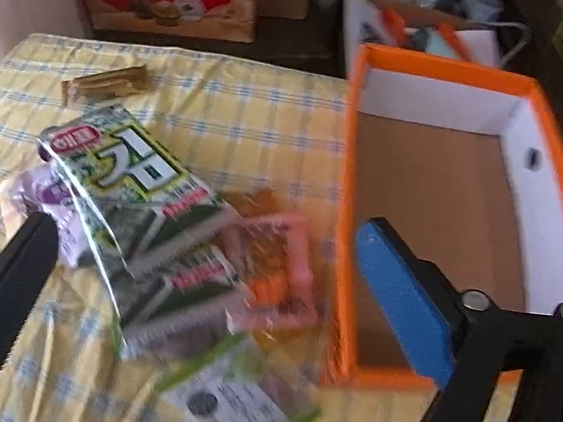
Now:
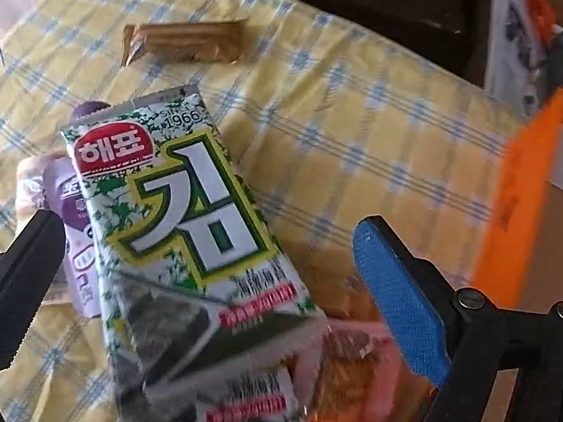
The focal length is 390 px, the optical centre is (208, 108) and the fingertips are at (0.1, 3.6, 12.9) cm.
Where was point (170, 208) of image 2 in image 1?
[118, 163]
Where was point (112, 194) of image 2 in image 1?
[80, 161]
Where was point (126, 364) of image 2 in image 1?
[110, 258]
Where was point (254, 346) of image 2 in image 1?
[189, 227]
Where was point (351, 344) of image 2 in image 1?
[260, 230]
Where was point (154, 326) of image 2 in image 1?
[122, 223]
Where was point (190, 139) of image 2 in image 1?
[122, 127]
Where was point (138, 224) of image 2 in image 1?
[100, 173]
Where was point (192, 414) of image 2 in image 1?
[161, 282]
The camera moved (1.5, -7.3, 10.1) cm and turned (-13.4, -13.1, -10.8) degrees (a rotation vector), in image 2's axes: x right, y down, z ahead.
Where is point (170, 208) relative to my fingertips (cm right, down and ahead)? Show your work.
Match in image 1: (118, 163)
Lens distortion: small
With the camera's turn undone = (118, 163) rotated by (13.4, 13.1, 10.8) degrees = (209, 62)
Parallax in y = 62 − 208 = -146 px
Pixels from centre = 62 − 108 = -46 px
Depth = (focal length × move down − pixels from centre × move ahead) / parallax = (390 × (-7.3) − (-46) × 10.1) / (-146) = (-2847 − (-464.6)) / (-146) = -2382.4 / (-146) = 16.3 cm
Right of the camera = (x − centre x) × depth / focal length = (170 − 208) × 16.3 / 390 = -1.6 cm
Down from the camera = (y − centre y) × depth / focal length = (208 − 108) × 16.3 / 390 = 4.2 cm
From the fingertips = (right, down, depth) − fingertips = (-1.6, 4.2, 16.3) − (0.1, 3.6, 12.9) = (-1.7, 0.6, 3.4) cm
Would the fingertips close on that exact spot? no
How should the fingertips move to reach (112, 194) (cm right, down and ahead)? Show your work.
Match in image 1: (80, 161)
Lens distortion: small
With the camera's turn undone = (80, 161) rotated by (13.4, 13.1, 10.8) degrees = (174, 54)
Parallax in y = 54 − 194 = -140 px
Pixels from centre = 54 − 108 = -54 px
Depth = (focal length × move down − pixels from centre × move ahead) / parallax = (390 × (-7.3) − (-54) × 10.1) / (-140) = (-2847 − (-545.4)) / (-140) = -2301.6 / (-140) = 16.4 cm
Right of the camera ≈ -4.2 cm
Down from the camera ≈ 3.8 cm
From the fingertips = (right, down, depth) − fingertips = (-4.2, 3.8, 16.4) − (0.1, 3.6, 12.9) = (-4.3, 0.2, 3.5) cm
Would the fingertips close on that exact spot? no
